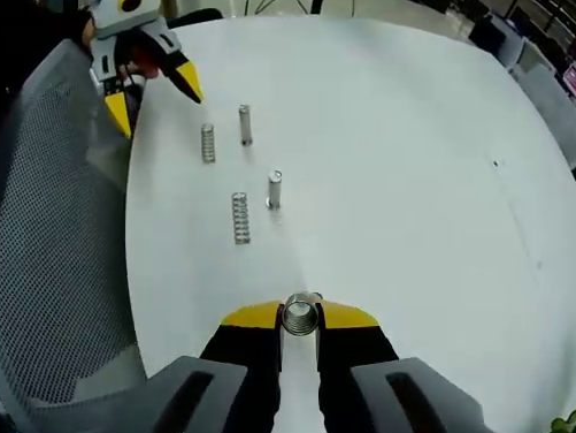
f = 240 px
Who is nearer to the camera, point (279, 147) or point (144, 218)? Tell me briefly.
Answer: Should be point (144, 218).
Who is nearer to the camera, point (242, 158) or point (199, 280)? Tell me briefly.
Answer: Should be point (199, 280).
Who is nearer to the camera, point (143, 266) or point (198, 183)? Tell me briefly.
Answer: Should be point (143, 266).
